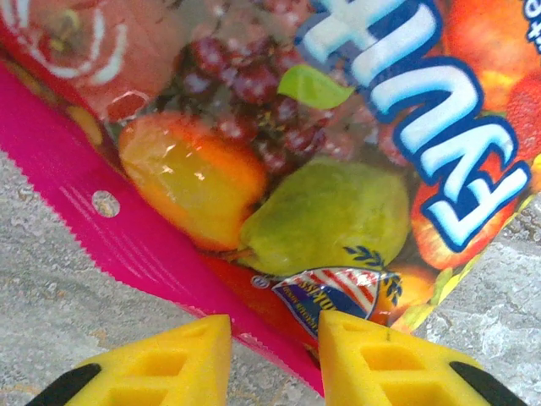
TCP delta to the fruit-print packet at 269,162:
Left by 0 inches, up by 2 inches, forward by 0 inches.
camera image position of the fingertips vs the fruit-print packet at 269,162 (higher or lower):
Lower.
